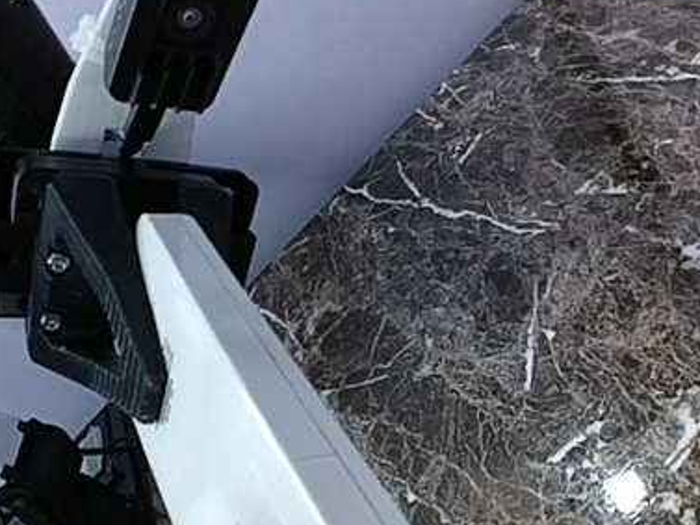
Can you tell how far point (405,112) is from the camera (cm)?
About 75.3 centimetres.
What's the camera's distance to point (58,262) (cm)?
About 17.8 centimetres.
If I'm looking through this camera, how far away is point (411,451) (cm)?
About 41.9 centimetres.
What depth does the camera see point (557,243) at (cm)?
About 44.8 centimetres.
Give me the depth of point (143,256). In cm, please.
About 16.5 centimetres.
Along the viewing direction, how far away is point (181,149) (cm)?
About 22.3 centimetres.
